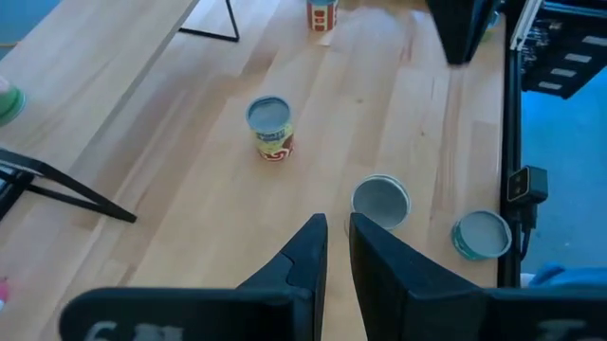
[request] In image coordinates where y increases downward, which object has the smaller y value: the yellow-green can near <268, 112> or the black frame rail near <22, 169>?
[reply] the yellow-green can
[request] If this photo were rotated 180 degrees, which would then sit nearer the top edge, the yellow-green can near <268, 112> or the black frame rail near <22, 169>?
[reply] the black frame rail
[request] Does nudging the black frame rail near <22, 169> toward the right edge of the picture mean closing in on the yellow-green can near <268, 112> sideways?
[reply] yes
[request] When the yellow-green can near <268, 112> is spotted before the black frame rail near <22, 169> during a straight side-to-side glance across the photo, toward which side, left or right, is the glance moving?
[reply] left
